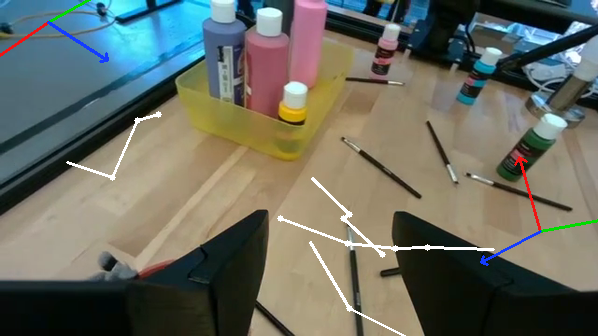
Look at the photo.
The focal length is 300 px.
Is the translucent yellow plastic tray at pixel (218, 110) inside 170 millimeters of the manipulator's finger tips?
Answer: no
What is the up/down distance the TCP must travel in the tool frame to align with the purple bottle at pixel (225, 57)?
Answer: 60 millimeters up
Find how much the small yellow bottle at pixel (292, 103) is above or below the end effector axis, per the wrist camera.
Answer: 10 millimeters up
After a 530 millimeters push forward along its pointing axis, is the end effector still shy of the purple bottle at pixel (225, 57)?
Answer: no
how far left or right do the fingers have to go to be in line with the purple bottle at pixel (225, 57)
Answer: 103 millimeters to the left
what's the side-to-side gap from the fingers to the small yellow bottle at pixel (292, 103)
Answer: 22 millimeters to the left
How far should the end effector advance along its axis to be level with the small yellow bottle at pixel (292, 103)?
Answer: 258 millimeters
